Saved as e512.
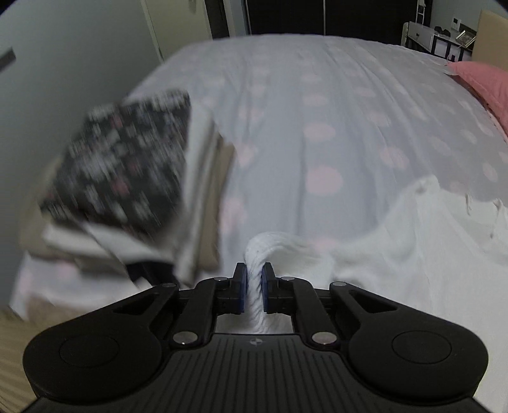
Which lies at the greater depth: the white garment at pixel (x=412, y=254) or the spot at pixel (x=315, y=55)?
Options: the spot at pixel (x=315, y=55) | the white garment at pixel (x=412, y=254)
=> the spot at pixel (x=315, y=55)
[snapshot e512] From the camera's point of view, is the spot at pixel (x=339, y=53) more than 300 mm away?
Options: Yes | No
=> Yes
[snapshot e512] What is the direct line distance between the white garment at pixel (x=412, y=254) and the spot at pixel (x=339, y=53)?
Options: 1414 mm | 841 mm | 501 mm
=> 841 mm
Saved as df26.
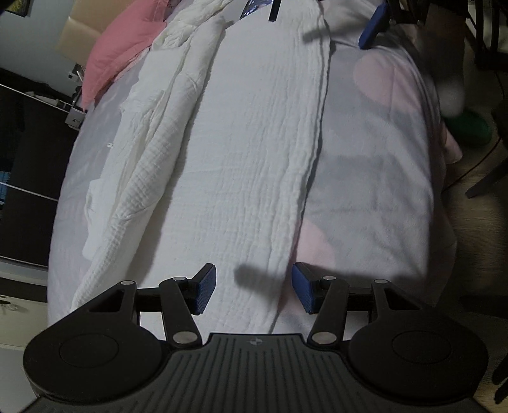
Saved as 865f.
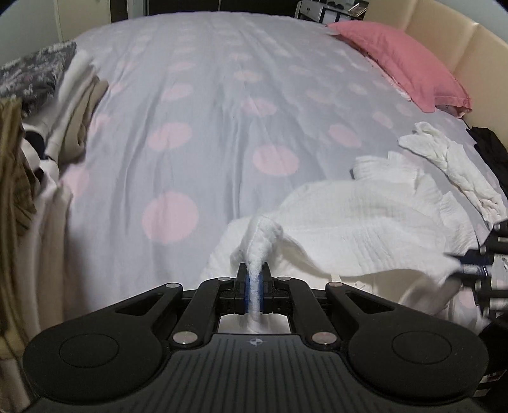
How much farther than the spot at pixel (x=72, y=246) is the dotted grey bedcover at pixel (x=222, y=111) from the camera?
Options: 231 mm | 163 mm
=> 163 mm
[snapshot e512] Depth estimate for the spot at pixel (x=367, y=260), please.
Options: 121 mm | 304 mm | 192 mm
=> 304 mm
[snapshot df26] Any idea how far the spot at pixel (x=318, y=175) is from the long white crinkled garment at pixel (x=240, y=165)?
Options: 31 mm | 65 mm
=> 65 mm
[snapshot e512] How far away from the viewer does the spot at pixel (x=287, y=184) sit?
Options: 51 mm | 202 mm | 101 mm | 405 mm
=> 405 mm
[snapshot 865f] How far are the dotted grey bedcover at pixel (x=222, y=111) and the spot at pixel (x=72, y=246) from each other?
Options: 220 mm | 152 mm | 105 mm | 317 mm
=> 317 mm
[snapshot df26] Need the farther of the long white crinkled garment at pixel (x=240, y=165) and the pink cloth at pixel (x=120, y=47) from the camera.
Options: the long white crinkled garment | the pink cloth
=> the pink cloth
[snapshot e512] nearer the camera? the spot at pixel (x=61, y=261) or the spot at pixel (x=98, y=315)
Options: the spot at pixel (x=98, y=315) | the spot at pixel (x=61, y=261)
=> the spot at pixel (x=98, y=315)
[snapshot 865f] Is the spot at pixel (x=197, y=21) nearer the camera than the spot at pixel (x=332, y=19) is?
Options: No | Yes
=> Yes
